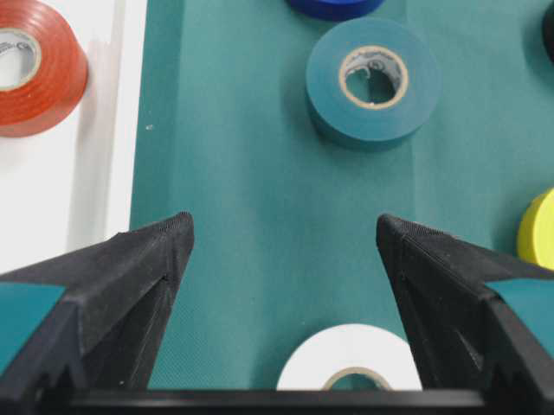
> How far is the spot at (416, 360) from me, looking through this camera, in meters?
Maybe 0.132 m.
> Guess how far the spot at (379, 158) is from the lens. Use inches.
Depth: 11.9 in.
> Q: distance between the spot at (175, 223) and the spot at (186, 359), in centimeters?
They're about 14.1 cm apart.
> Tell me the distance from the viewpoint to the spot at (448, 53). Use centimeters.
About 31.8 cm from the camera.
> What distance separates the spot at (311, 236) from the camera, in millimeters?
The depth is 289 mm.
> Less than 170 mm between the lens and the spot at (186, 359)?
nope
